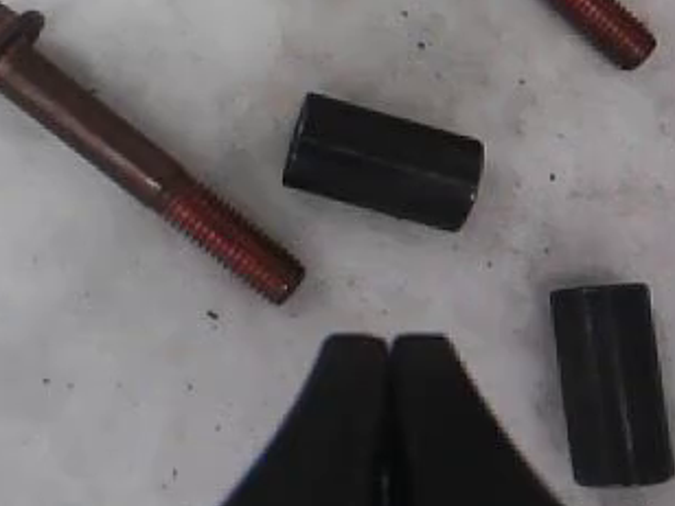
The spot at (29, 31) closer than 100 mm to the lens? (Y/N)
N.
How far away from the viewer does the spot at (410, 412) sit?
99 mm.
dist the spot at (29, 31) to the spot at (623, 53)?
110 mm.
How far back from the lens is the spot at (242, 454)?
198 mm.
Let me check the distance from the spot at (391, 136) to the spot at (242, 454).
62 mm.
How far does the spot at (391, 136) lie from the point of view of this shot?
190 mm.
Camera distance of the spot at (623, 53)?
204 mm.
